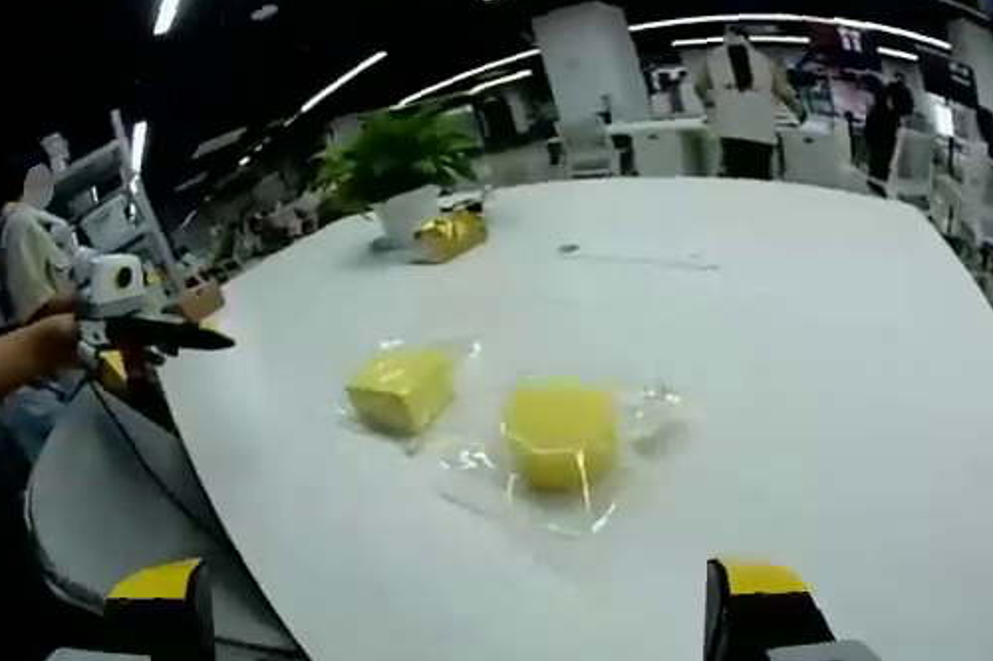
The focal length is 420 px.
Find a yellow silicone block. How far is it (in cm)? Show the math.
Pixel: (561, 421)
Opposite edges: (505, 435), (616, 435)
Apparent span = 616 - 505 = 111 px
True span: about 7.2 cm
Distance = focal length * true span / apparent span = 420 * 7.2 / 111 = 27.2 cm
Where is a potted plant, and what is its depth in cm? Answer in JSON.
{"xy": [406, 153], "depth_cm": 79.3}
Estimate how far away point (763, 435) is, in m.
0.23
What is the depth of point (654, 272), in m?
0.48
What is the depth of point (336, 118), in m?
4.46
